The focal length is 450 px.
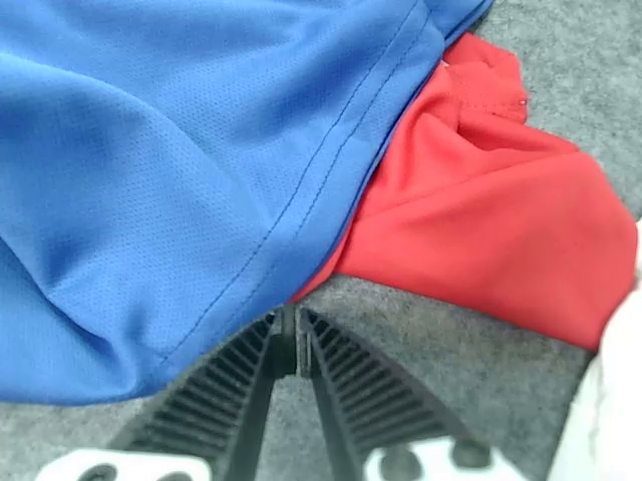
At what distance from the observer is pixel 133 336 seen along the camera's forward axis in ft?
0.43

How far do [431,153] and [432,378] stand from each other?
74 mm

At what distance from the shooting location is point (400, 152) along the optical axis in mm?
149

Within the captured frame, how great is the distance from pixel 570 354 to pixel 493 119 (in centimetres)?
8.6

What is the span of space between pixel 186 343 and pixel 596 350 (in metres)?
0.13

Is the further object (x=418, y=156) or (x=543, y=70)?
(x=543, y=70)

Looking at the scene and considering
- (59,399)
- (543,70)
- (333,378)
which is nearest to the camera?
(333,378)

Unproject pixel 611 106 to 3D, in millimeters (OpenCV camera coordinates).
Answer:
(119, -55, 185)

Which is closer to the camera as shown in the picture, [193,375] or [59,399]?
[193,375]

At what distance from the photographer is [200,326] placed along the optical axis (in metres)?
0.13

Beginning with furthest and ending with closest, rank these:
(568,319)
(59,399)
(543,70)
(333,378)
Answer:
1. (543,70)
2. (568,319)
3. (59,399)
4. (333,378)

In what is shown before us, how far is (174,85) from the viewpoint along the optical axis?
14.8cm

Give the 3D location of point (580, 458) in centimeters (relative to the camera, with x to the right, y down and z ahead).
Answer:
(8.1, 6.7, 14.1)

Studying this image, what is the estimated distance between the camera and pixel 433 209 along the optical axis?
13.8 centimetres

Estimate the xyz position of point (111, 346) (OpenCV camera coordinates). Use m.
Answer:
(-0.060, 0.030, 0.132)

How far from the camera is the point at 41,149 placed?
126mm

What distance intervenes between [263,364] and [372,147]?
0.08 m

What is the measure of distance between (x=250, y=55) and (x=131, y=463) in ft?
0.42

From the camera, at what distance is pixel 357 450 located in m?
0.08

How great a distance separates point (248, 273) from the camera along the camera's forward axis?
130mm

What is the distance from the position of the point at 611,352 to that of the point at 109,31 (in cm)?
18.5

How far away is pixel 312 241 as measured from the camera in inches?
5.17
